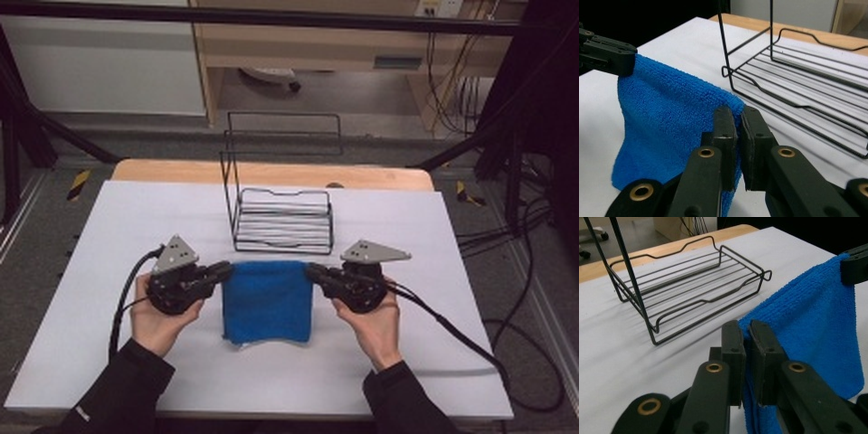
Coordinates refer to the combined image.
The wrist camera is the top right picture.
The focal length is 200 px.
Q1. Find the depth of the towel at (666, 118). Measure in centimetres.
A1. 16.0 centimetres.

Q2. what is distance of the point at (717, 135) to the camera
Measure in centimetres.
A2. 7.5 centimetres or so.

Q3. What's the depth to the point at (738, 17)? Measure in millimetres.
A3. 596 millimetres from the camera.

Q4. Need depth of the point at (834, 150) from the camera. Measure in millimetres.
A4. 220 millimetres or so.

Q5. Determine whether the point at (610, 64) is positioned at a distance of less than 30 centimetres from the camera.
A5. yes

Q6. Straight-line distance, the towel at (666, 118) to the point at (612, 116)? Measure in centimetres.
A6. My estimate is 21.6 centimetres.

